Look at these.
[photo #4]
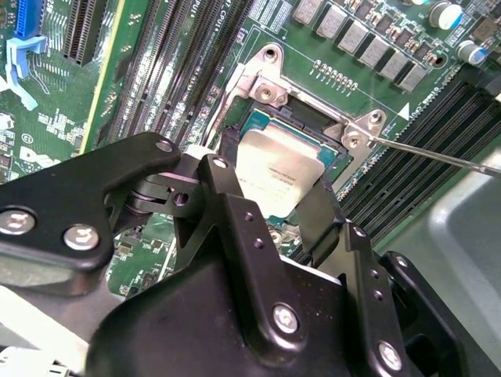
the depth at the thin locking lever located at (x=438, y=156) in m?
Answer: 0.114m
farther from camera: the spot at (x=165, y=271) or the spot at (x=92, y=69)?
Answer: the spot at (x=165, y=271)
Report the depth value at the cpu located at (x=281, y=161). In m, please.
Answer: 0.148m
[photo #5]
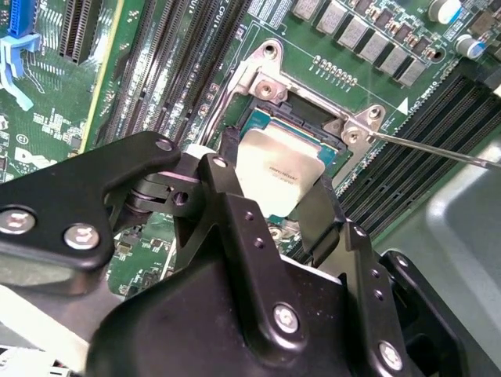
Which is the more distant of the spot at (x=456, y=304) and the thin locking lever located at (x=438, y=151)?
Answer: the spot at (x=456, y=304)
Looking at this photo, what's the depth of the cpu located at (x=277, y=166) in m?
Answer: 0.148m
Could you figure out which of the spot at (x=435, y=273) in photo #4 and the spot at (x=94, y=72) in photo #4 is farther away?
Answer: the spot at (x=435, y=273) in photo #4
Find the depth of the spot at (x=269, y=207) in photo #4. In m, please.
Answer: 0.164m
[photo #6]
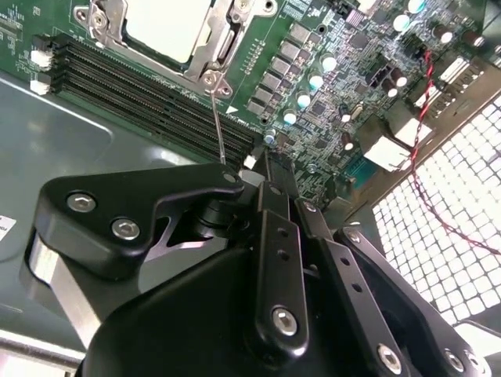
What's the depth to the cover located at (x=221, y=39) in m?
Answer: 0.175m
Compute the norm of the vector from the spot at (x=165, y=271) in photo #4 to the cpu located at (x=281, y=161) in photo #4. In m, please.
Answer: 0.113m
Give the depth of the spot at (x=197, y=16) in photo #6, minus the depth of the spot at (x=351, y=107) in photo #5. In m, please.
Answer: 0.028m
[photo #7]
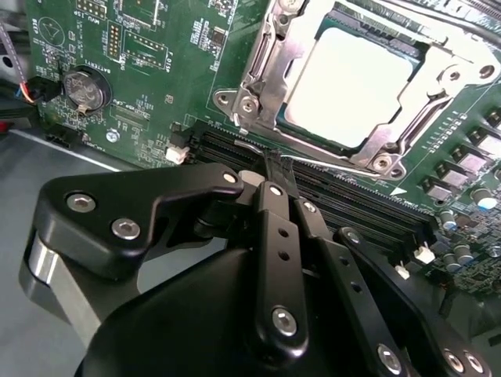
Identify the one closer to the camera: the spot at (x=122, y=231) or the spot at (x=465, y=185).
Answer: the spot at (x=122, y=231)
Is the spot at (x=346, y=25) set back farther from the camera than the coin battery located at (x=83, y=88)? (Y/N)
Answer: N
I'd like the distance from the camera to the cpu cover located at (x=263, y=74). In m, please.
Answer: 0.131m
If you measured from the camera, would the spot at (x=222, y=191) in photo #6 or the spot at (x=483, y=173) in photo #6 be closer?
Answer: the spot at (x=222, y=191) in photo #6
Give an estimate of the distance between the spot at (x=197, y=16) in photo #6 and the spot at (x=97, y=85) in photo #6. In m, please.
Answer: 0.086m
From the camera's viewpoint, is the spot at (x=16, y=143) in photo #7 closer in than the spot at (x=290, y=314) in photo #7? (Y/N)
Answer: N
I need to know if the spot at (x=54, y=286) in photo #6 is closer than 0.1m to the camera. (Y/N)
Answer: Y
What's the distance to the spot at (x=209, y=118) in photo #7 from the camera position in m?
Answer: 0.157m
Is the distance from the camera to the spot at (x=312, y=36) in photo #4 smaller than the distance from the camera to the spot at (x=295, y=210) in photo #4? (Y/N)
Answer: Y
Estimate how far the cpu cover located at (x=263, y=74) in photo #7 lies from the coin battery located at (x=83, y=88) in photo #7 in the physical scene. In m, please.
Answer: 0.090m
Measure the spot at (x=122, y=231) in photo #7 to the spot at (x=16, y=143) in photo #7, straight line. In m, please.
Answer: 0.143m
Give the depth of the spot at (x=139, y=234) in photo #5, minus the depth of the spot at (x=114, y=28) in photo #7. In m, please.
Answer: 0.047m
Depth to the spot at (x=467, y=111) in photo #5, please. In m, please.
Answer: 0.139m
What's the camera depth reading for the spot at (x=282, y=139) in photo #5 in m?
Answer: 0.139m
